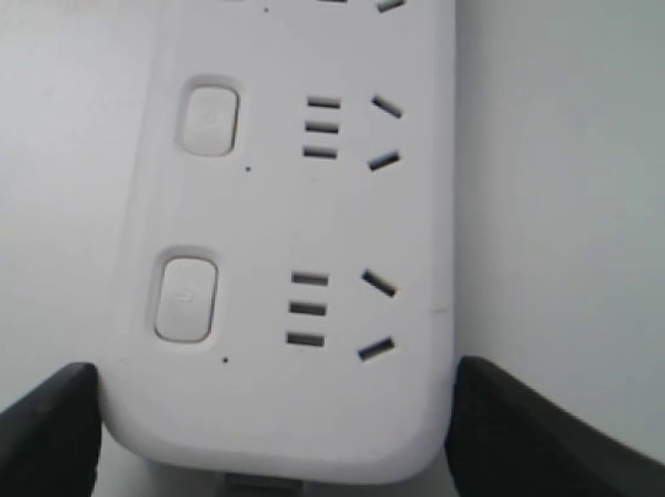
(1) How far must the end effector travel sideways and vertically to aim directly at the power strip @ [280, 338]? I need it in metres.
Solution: Right 0.000 meters, up 0.023 meters
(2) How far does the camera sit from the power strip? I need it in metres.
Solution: 0.105 meters
